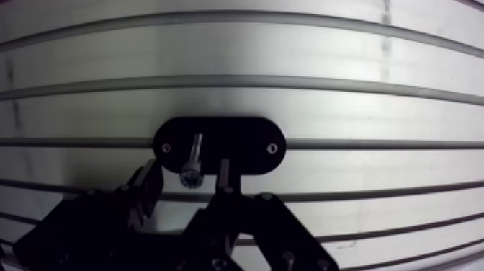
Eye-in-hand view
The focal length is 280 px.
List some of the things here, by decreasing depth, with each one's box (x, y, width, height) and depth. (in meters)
metal bolt: [266, 143, 12, 11]; 0.213 m
black oval plate: [153, 117, 133, 58]; 0.211 m
metal bolt: [180, 134, 23, 54]; 0.173 m

